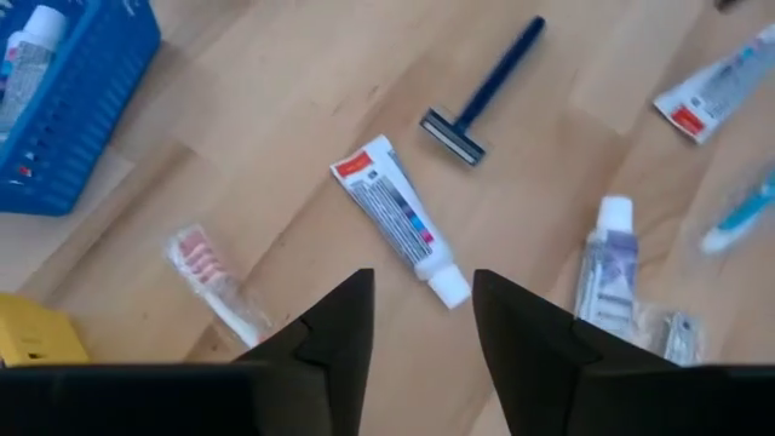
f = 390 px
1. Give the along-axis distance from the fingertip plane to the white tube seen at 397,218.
The white tube seen at 397,218: 9.4 centimetres.
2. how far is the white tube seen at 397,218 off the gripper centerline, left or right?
0.7 centimetres to the left, more or less.
